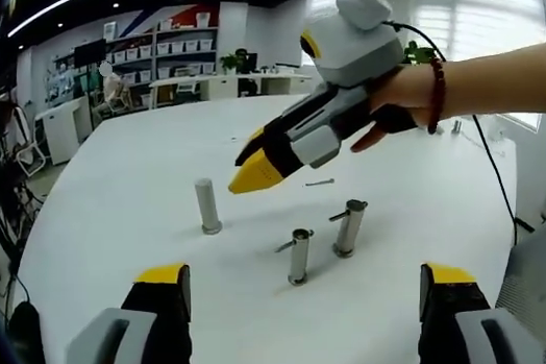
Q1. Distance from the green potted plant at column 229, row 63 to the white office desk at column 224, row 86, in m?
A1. Around 0.623 m.

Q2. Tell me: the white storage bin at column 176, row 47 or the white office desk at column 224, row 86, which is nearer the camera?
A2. The white office desk, it seems.

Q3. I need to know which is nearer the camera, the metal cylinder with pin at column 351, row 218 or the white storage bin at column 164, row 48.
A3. The nearer one is the metal cylinder with pin.

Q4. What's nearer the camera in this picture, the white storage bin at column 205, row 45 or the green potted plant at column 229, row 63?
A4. The green potted plant is nearer the lens.

